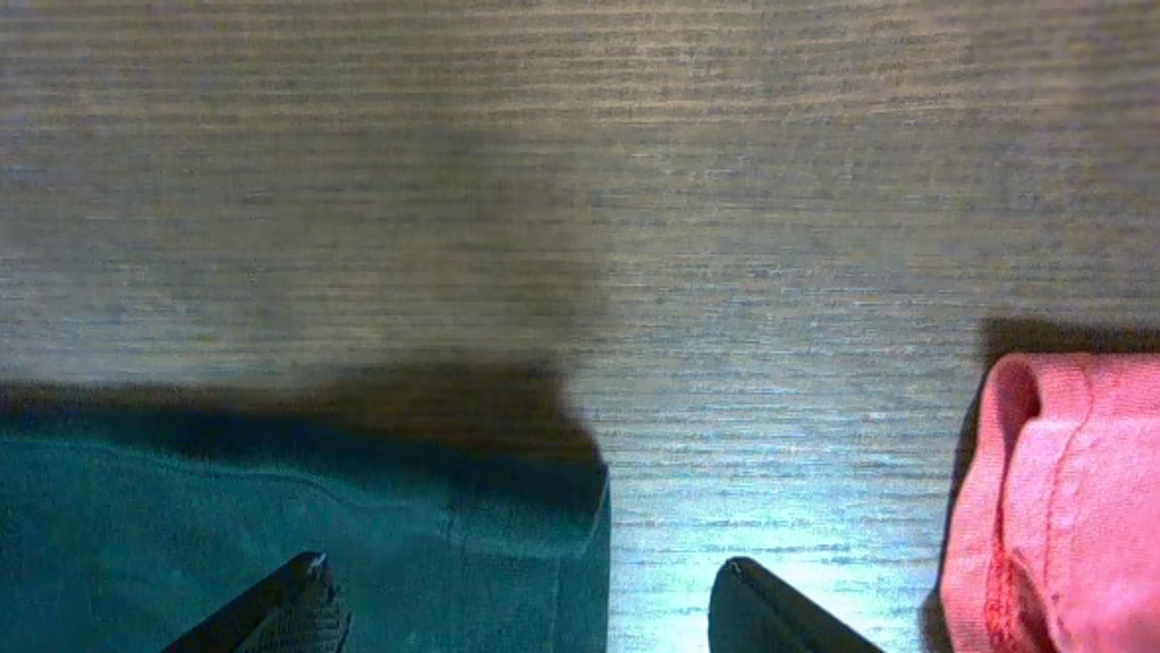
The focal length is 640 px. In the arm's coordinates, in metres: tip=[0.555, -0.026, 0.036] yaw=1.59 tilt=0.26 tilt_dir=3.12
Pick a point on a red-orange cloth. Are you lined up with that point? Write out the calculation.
Red-orange cloth: at (1062, 533)
Going straight down, the gripper lands at: (521, 511)
Gap right in the picture ~ 0.111 m
Gap up in the picture ~ -0.007 m
Picture right, in the arm's axes = (cos(yaw), sin(yaw)) = (cos(1.59), sin(1.59)) = (-0.019, 1.000)
Picture up, in the arm's axes = (-sin(yaw), cos(yaw)) = (-1.000, -0.019)
Move = gap right * picture right + gap up * picture up = 0.111 * (-0.019, 1.000) + (-0.007) * (-1.000, -0.019) = (0.005, 0.111) m
Target = tip + move = (0.555, -0.026) + (0.005, 0.111) = (0.560, 0.085) m
Length of the move = sqrt(0.005**2 + 0.111**2) = 0.111 m
Lined up (within 0.02 m)? 0.111 >= 0.02, so no
